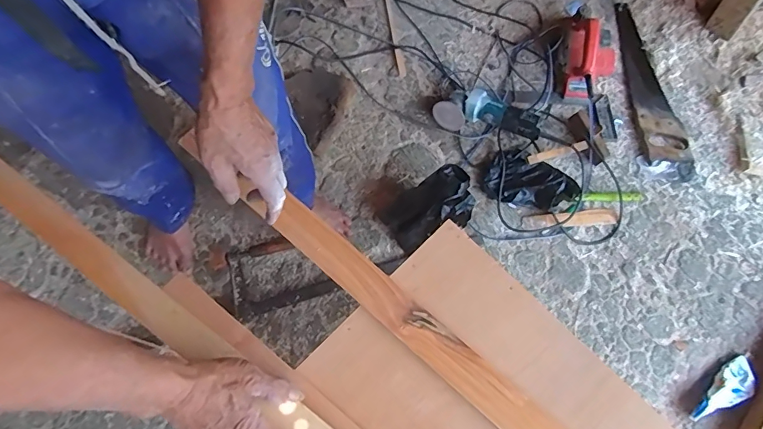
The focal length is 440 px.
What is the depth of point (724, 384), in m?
0.934
